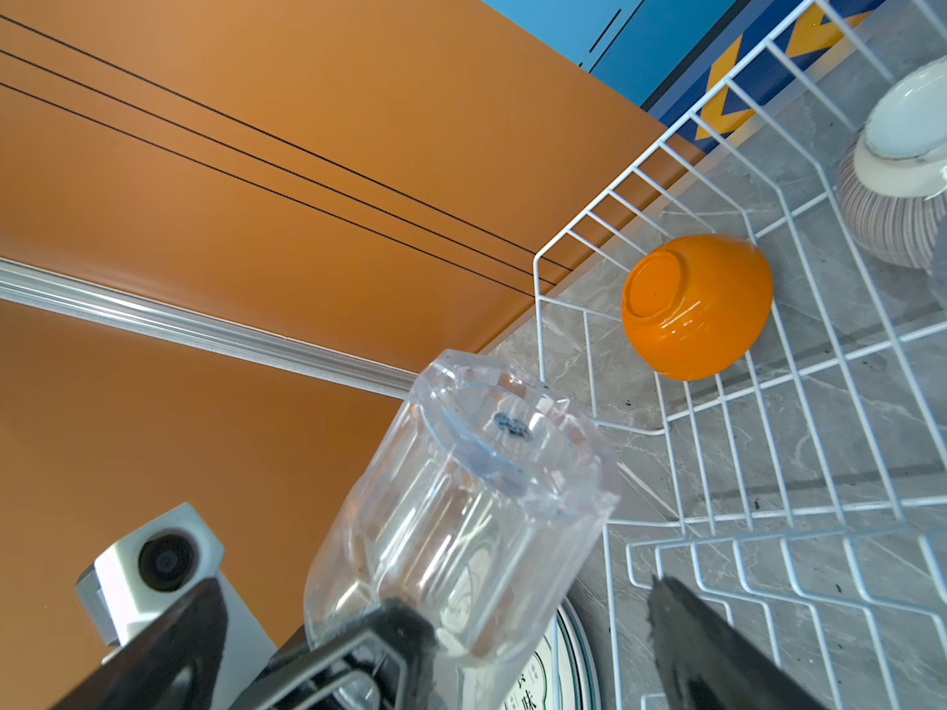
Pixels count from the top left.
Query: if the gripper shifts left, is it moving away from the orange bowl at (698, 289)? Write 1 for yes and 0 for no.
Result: 1
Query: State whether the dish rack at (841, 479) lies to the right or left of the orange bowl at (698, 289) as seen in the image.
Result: right
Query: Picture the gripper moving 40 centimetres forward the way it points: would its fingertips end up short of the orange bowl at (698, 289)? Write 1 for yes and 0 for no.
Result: 0
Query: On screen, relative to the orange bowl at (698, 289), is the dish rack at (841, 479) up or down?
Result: down
